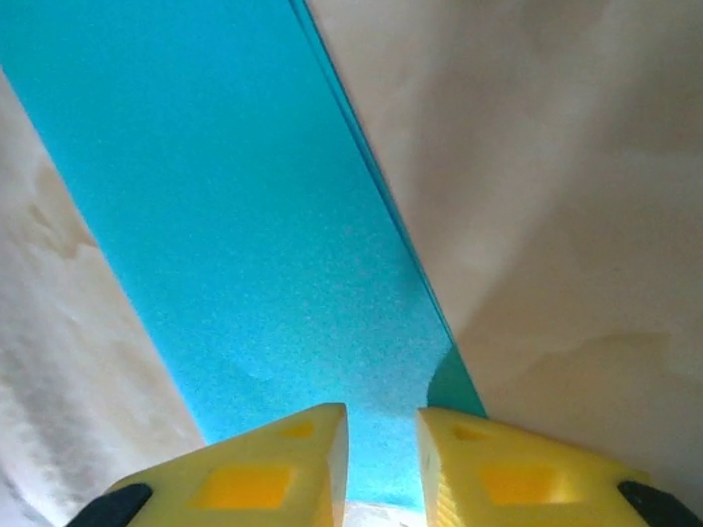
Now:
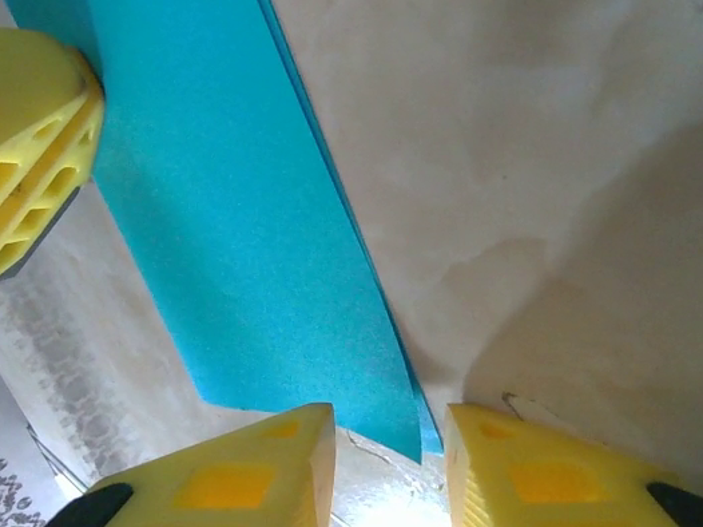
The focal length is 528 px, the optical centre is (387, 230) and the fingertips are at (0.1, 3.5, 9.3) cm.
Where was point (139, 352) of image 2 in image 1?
[147, 419]
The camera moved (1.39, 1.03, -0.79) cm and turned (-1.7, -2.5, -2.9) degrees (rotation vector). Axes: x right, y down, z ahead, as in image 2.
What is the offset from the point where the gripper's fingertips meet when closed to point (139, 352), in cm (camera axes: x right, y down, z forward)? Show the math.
In image 1: (147, 419)
Lens distortion: small
With the camera's turn undone = (147, 419) rotated by (1.7, 2.5, 2.9) degrees = (168, 387)
Shift in y = 387 - 352 = 35 px
Pixels from centre = 387 - 230 = 157 px
Depth = (focal length * move down - pixels from centre * move ahead) / shift = (528 * 1.03 - 157 * (-0.79)) / 35 = (543.84 - (-124.03)) / 35 = 667.87 / 35 = 19.1 cm
Right of the camera ~ -9.1 cm
Down from the camera ~ 4.5 cm
Offset = (right, down, depth) - fingertips = (-9.1, 4.5, 19.1) - (0.1, 3.5, 9.3) = (-9.2, 1.0, 9.8) cm
Is that point where the fingertips would close? no
